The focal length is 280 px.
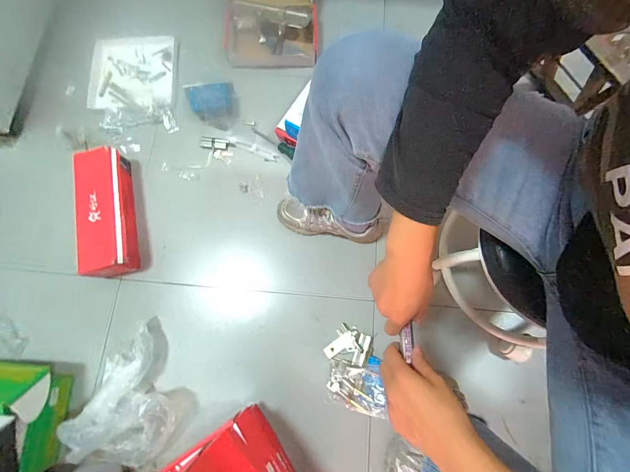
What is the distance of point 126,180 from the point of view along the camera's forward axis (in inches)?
26.83

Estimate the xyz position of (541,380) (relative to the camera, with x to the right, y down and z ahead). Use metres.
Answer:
(0.474, 0.303, 0.594)

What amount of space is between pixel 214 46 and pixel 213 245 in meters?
0.87

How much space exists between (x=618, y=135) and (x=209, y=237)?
2.320ft

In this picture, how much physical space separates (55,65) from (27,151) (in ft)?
0.89

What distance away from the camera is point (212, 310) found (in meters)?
0.68

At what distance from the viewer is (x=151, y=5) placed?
0.93 metres

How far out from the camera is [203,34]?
1.07m

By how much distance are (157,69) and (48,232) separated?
0.51 meters

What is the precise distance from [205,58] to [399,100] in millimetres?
789

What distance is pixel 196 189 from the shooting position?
71.3cm

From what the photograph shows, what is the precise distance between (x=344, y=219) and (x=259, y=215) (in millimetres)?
276

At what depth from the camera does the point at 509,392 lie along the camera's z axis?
1.984 feet

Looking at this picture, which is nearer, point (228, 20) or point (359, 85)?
point (359, 85)

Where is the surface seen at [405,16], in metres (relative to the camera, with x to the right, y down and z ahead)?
(0.283, -0.686, 0.886)

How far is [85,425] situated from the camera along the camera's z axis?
20.39 inches

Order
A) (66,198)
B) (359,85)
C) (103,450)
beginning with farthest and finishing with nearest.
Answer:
(66,198), (103,450), (359,85)

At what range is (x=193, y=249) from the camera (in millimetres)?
701

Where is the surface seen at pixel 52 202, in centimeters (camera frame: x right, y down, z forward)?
(-67.0, -8.4, 72.3)

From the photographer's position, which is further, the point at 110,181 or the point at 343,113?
the point at 110,181

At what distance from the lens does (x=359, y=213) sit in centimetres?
52.3

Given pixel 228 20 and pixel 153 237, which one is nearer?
pixel 153 237

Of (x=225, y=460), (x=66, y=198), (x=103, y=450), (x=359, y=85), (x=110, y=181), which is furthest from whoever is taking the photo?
(x=66, y=198)
